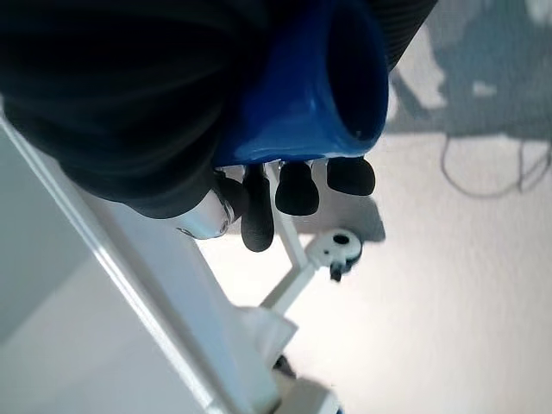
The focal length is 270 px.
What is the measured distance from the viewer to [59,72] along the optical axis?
0.133 feet

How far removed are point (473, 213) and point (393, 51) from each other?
549 mm

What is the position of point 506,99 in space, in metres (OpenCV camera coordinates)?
(0.370, -0.182, 0.409)

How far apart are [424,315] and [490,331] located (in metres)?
0.125

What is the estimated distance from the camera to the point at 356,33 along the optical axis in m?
0.070

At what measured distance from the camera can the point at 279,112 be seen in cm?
6.5

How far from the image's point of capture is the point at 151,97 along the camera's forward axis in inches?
1.96

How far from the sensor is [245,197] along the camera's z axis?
0.114 m

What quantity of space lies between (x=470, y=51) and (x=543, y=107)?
0.133 metres

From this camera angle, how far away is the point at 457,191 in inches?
19.79

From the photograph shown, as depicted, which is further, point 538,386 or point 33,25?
point 538,386

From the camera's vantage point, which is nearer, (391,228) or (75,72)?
(75,72)

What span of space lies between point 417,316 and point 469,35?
589 millimetres

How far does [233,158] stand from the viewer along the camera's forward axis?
0.281 feet

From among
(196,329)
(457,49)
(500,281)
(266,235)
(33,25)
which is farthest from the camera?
(500,281)

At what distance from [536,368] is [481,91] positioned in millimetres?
586

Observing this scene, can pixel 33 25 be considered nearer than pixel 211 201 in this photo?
Yes

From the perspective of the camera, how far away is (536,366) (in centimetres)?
56.0

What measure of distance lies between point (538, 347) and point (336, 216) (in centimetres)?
48.1

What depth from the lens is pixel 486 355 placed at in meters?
0.617

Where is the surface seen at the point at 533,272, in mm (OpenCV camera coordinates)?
(492, 97, 489)

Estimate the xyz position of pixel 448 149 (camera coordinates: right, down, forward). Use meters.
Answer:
(0.330, -0.124, 0.482)

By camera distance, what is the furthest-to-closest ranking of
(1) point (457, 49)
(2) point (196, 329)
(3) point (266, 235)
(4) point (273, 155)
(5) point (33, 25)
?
1. (1) point (457, 49)
2. (2) point (196, 329)
3. (3) point (266, 235)
4. (4) point (273, 155)
5. (5) point (33, 25)
